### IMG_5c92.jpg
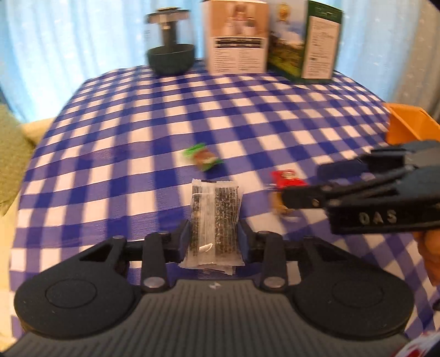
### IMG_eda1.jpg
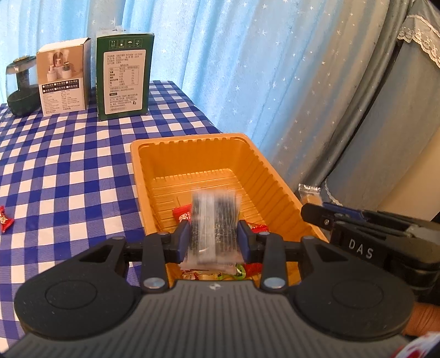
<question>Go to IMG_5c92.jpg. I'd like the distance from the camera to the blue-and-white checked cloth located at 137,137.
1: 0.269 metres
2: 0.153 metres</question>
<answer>1</answer>
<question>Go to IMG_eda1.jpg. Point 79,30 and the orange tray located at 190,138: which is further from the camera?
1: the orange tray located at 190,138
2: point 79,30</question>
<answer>2</answer>
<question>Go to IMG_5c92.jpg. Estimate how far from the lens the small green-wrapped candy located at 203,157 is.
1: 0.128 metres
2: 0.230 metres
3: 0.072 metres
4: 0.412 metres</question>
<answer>2</answer>
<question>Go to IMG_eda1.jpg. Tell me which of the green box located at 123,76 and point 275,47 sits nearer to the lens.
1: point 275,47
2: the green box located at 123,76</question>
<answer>2</answer>
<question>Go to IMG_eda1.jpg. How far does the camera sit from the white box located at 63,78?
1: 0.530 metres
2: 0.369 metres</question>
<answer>2</answer>
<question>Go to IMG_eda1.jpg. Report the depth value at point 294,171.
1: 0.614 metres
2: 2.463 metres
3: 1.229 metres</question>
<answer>3</answer>
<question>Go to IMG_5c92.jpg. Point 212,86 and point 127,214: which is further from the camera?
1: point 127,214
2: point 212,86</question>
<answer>2</answer>
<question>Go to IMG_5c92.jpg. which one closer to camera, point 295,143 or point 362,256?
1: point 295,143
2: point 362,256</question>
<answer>2</answer>
